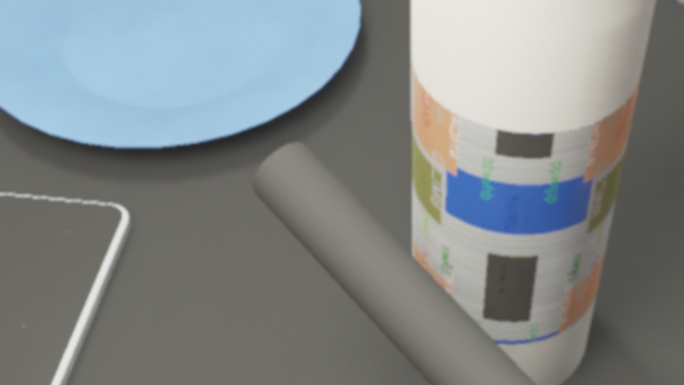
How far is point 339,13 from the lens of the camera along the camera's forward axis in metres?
0.595

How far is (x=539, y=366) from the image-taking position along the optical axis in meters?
0.417

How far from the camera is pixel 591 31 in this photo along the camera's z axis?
300 mm

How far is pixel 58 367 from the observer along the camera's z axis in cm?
44.8

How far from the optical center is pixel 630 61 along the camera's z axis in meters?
0.319
